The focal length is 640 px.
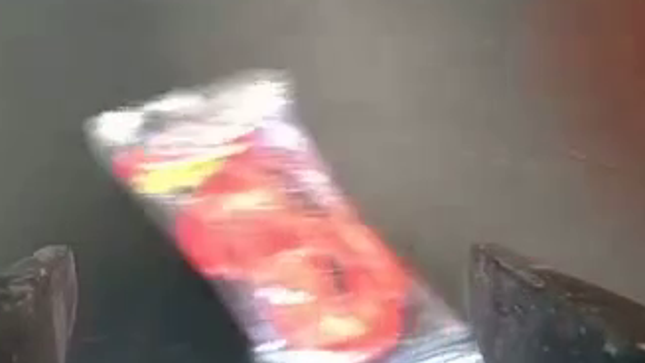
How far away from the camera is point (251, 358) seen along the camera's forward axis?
0.134 metres

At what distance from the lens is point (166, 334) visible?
5.16 inches

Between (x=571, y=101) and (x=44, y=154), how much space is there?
0.377 ft

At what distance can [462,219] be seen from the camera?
0.469ft

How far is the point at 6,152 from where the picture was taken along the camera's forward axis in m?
0.128

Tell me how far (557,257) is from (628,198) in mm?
21

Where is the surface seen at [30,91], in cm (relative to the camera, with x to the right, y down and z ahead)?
(-6.3, -1.9, 13.0)

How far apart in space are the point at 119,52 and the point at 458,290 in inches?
3.49

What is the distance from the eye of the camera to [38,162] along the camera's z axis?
129 millimetres

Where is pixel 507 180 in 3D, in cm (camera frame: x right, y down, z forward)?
(3.9, 0.0, 14.5)

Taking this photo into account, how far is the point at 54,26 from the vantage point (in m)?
0.132

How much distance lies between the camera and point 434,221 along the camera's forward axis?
0.465ft

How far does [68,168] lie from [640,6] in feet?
0.430

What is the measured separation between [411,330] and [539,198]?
0.040 meters

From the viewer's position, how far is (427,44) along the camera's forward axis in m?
0.145

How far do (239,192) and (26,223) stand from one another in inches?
1.81

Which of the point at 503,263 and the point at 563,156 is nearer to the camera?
the point at 503,263

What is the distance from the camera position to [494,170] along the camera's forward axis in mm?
145

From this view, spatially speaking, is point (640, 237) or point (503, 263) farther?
point (640, 237)

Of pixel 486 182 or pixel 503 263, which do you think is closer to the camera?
pixel 503 263

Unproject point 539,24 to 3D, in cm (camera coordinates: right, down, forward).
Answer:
(4.7, -3.5, 14.9)
